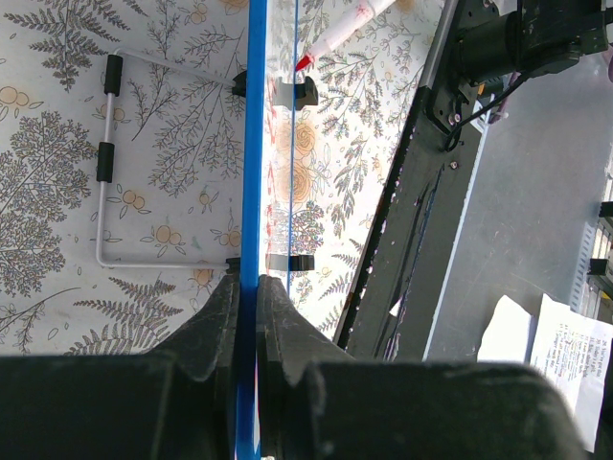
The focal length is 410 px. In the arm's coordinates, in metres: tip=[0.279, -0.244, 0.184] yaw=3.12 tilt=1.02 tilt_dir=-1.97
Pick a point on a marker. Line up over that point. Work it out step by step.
Marker: pixel (324, 42)
Spot straight below the gripper: (132, 267)
Offset right in the image ≈ 0.027 m
Offset up in the image ≈ 0.094 m
Image right, in the arm's axes = (cos(yaw), sin(yaw)) = (cos(3.12), sin(3.12)) = (-1.000, 0.022)
Image up, in the arm's axes = (-sin(yaw), cos(yaw)) = (-0.022, -1.000)
Move = offset right * image right + offset up * image up = 0.027 * (-1.000, 0.022) + 0.094 * (-0.022, -1.000) = (-0.029, -0.093) m
Goal = tip + move = (0.279, -0.244) + (-0.029, -0.093) = (0.250, -0.337) m
Distance to move = sqrt((-0.029)^2 + (-0.093)^2) = 0.097 m
Lined up already (within 0.02 m)? 0.097 >= 0.02, so no
